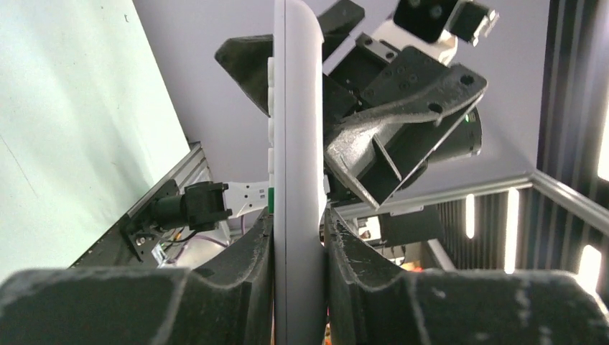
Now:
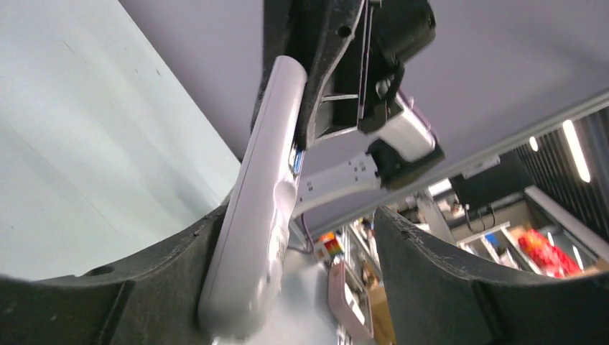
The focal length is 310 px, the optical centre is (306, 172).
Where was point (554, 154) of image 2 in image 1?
[454, 209]
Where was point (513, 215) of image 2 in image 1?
[409, 253]
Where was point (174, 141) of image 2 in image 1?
[125, 100]
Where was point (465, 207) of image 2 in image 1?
[384, 240]
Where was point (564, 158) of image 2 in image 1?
[460, 214]
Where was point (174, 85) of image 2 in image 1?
[139, 38]
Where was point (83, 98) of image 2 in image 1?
[30, 18]
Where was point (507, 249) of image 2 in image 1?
hidden
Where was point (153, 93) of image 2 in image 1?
[115, 38]
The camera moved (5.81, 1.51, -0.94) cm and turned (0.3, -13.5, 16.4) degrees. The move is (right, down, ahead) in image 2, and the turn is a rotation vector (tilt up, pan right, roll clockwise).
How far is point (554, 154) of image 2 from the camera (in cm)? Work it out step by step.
Match in image 1: (454, 209)
Lens distortion: small
With the camera's turn undone = (454, 209) rotated by (-0.3, 13.5, -16.4) degrees = (562, 155)
Disparity in x = 562 − 554 = 8 px, too small to triangulate
Depth ≈ 375.0 cm
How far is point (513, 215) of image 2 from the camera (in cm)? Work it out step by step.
Match in image 1: (409, 253)
Lens distortion: small
With the camera's turn undone = (409, 253) rotated by (-0.3, 13.5, -16.4) degrees = (521, 217)
Disparity in x = 521 − 513 = 8 px, too small to triangulate
Depth ≈ 433.4 cm
